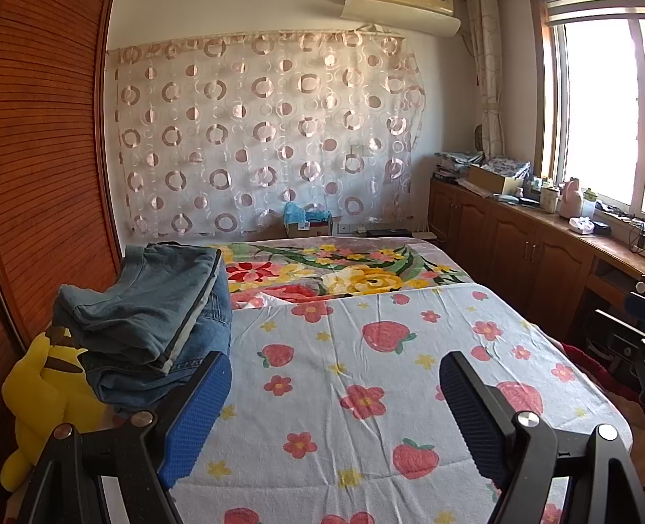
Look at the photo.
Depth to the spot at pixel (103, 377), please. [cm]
It's roughly 24.8 centimetres from the lens.
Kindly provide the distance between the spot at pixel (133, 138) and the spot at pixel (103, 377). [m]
1.897 metres
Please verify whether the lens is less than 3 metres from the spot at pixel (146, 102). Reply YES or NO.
YES.
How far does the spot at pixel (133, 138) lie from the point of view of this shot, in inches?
Roughly 62.8 inches from the viewpoint.
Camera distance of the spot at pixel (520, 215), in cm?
Estimated at 131.2 centimetres.
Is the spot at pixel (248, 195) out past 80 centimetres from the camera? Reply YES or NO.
YES.
